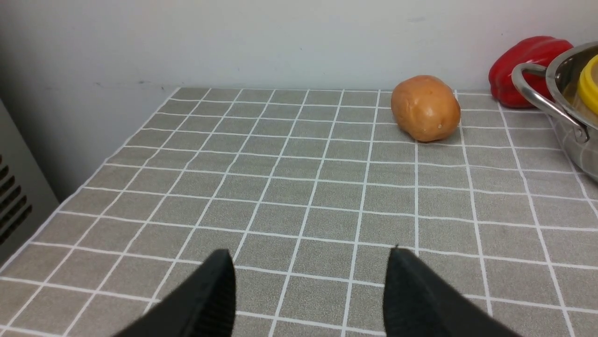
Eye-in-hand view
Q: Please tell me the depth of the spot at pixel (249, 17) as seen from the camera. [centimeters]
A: It's roughly 54.5 cm from the lens.
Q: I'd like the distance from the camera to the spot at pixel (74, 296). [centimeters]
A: I'd estimate 31.5 cm.
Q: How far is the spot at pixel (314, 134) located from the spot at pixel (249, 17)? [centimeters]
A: Just about 18.7 cm.
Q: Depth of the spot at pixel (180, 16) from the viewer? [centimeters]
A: I'd estimate 55.8 cm.
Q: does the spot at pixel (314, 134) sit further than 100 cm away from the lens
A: no
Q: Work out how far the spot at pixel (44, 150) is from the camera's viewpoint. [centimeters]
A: I'd say 75.3 cm.
